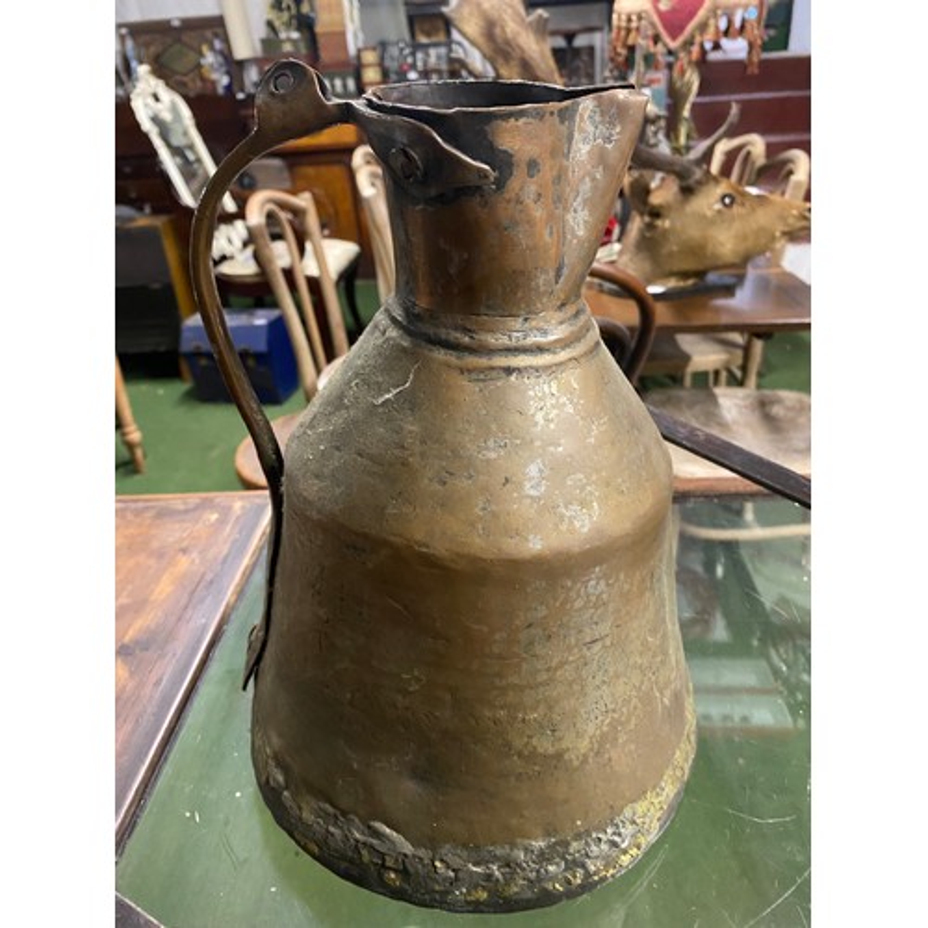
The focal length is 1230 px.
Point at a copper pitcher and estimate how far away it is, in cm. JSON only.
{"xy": [468, 522], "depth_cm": 54.2}
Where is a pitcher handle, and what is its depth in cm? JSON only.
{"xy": [275, 123], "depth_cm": 54.8}
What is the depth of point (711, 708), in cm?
71.9
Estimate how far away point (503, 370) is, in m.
0.55
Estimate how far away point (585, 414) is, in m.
0.56
